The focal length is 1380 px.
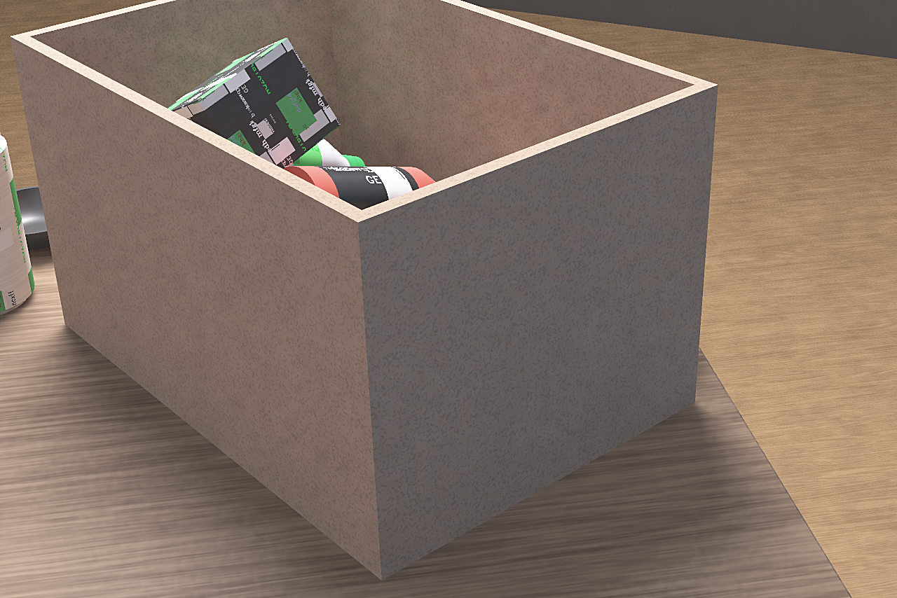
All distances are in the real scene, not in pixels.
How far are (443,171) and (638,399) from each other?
0.25 metres

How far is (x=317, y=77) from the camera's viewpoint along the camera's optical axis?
107.3 centimetres

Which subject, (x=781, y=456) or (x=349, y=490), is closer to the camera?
(x=349, y=490)

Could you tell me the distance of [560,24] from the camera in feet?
13.38

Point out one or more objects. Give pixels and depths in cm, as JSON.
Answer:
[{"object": "box", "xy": [263, 105], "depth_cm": 82.8}]

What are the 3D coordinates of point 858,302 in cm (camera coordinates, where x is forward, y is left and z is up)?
(260.3, -77.3, -0.6)

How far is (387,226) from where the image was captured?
66.5cm

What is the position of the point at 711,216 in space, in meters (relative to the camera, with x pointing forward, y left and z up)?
(2.939, -0.561, 0.177)

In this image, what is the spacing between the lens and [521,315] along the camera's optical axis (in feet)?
2.48

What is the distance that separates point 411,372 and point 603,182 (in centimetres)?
15.3

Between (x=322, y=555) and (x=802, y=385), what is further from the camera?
(x=802, y=385)

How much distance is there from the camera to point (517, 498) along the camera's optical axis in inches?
32.06

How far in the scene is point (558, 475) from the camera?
2.735 feet

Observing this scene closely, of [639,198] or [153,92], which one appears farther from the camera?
[153,92]

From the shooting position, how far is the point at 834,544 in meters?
2.00

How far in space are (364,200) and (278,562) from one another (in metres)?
0.22

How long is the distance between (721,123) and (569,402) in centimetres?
268.2

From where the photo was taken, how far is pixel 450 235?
2.283 ft
